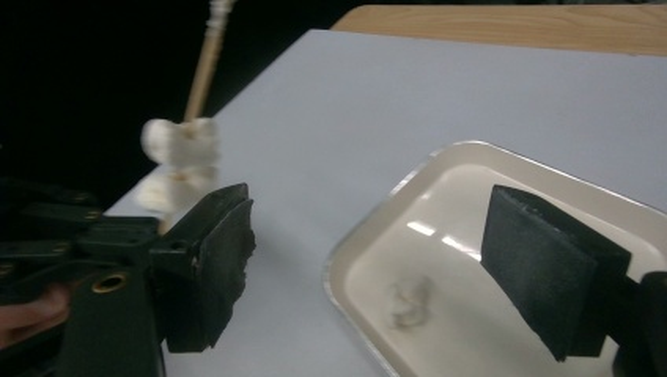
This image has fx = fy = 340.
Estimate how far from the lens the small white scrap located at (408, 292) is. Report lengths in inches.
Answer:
about 8.2 inches
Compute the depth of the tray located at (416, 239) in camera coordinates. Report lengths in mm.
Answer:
about 231 millimeters
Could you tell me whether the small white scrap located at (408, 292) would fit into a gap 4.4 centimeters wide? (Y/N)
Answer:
Y
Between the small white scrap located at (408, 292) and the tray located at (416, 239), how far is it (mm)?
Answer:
about 39 millimeters
